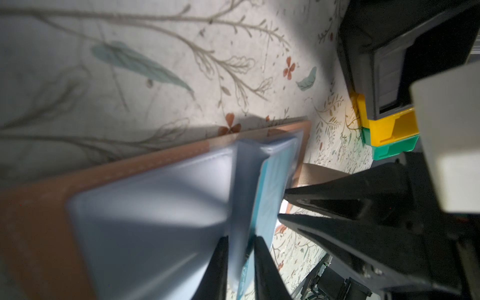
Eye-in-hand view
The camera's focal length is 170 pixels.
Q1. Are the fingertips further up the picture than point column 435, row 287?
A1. yes

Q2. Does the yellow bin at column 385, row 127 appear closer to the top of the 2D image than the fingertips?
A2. yes

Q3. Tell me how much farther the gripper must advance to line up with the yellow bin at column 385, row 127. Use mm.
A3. 154mm

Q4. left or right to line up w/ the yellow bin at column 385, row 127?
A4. right

